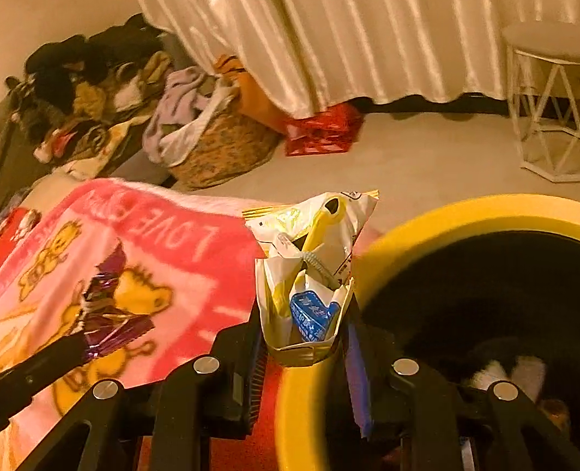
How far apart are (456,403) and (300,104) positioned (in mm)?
1444

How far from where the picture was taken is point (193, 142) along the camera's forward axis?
1385 mm

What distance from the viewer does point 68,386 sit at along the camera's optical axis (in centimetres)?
27.7

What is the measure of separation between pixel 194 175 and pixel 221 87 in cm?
43.1

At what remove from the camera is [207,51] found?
160.6 cm

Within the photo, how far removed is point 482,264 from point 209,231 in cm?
27.8

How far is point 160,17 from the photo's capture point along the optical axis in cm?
149.6

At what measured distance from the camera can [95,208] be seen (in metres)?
0.578

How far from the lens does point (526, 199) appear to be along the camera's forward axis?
0.202 metres

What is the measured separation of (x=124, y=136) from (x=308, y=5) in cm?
111.5

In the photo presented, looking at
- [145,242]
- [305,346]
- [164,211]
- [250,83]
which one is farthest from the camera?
[250,83]

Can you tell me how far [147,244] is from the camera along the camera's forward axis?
397 mm

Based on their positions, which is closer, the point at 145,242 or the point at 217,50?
the point at 145,242

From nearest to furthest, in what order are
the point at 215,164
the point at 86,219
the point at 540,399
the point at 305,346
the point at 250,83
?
the point at 305,346, the point at 540,399, the point at 86,219, the point at 250,83, the point at 215,164

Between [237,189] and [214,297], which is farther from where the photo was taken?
[237,189]

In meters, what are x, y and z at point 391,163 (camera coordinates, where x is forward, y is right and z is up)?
(1.198, 0.379, 0.268)

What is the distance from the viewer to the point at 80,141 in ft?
4.738

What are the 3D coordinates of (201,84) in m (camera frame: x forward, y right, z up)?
(1.428, -0.423, 0.704)

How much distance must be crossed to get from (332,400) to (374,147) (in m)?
1.255

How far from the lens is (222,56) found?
5.064 feet

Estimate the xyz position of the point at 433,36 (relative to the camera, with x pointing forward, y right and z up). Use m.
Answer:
(0.966, 0.508, 0.712)

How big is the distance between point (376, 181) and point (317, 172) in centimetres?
27.8

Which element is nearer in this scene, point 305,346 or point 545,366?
point 305,346
